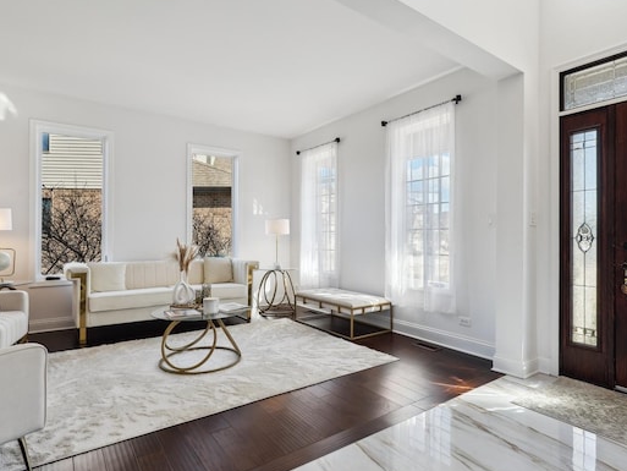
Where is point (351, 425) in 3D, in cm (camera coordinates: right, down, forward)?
(24, 119, 234)

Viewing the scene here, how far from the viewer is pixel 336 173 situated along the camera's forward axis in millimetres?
5531

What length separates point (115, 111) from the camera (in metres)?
5.11

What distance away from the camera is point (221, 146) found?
238 inches

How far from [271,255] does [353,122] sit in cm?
264

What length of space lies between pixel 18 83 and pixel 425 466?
5.56 m

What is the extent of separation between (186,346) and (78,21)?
301 centimetres

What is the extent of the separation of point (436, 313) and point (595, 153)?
2.09 meters

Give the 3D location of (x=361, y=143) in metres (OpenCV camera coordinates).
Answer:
(0.66, -1.27, 5.19)

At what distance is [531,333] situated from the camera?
3.23 metres

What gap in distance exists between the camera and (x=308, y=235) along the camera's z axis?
19.9ft

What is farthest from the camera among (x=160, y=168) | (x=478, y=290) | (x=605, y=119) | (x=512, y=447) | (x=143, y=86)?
(x=160, y=168)

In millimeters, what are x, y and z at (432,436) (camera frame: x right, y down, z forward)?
(701, 1185, 2205)

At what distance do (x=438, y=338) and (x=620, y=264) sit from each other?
1.81 metres

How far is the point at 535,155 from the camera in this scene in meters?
3.22

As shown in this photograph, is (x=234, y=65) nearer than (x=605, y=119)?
No

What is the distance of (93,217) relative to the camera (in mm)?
5089

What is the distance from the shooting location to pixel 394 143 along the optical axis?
4.55 m

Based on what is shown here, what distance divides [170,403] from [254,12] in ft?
9.86

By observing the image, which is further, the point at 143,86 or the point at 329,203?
the point at 329,203

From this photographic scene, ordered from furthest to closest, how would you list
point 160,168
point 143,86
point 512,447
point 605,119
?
point 160,168 > point 143,86 > point 605,119 > point 512,447

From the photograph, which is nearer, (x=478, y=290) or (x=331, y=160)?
(x=478, y=290)

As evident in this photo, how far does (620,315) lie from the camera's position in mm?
2835
